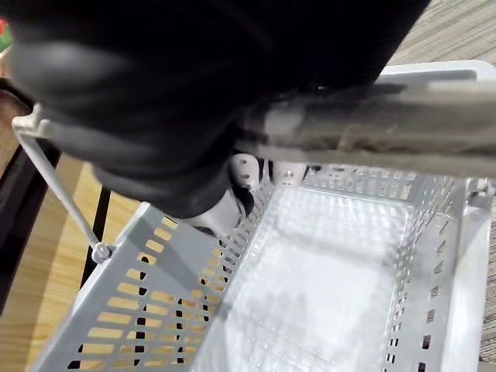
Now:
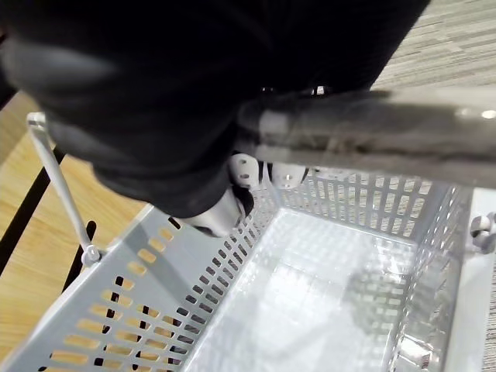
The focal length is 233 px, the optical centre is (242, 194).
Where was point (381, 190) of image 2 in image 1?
hidden
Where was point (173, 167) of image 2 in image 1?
on the gripper
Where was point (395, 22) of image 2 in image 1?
on the gripper
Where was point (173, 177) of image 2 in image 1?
on the gripper
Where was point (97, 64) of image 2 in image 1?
on the gripper
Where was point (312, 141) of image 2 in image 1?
on the gripper
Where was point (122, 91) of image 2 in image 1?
on the gripper
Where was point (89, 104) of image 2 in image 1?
on the gripper
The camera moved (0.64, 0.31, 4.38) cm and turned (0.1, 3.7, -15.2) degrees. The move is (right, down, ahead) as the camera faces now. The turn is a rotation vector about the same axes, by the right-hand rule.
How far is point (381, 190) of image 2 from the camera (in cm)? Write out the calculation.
Same point in image 1: hidden, so can't triangulate
Estimated depth ≈ 26.3 cm
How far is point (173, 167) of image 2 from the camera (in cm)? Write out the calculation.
Same point in image 1: it moves with the camera, so can't triangulate
Estimated depth ≈ 6.4 cm
